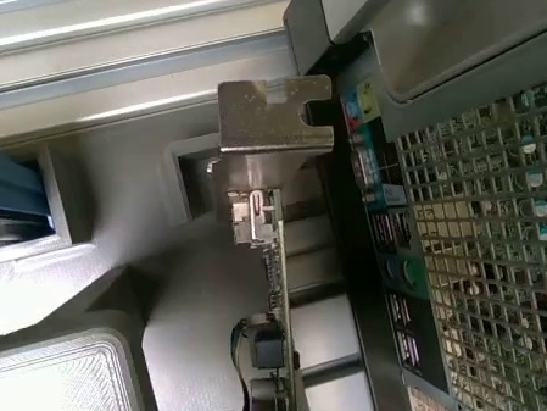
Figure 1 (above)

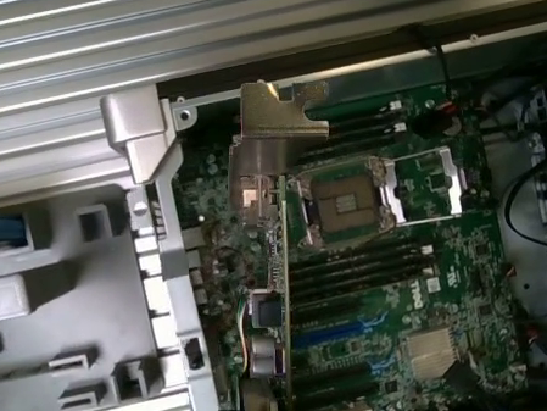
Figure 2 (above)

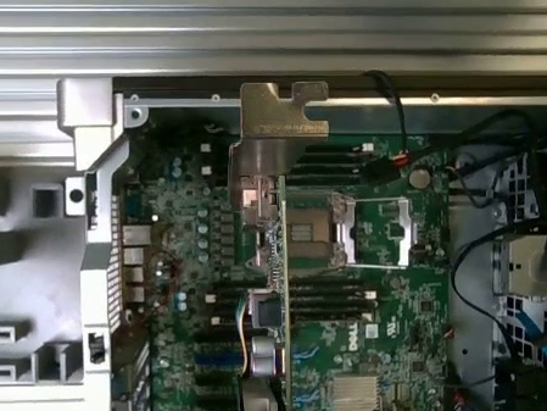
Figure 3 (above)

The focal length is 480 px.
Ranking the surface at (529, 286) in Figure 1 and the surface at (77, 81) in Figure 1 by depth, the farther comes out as the surface at (77, 81) in Figure 1.
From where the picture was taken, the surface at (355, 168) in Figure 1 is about 211mm away.
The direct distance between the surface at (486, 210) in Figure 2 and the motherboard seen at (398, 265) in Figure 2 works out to 101mm.
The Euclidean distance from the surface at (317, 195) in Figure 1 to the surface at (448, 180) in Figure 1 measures 84mm.
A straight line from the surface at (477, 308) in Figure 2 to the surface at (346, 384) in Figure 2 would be 145mm long.
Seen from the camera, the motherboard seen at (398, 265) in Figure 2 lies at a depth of 458mm.
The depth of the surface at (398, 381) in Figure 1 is 216mm.
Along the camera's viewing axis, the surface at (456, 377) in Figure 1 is 173mm out.
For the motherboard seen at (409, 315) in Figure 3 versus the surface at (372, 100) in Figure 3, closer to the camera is the surface at (372, 100) in Figure 3.
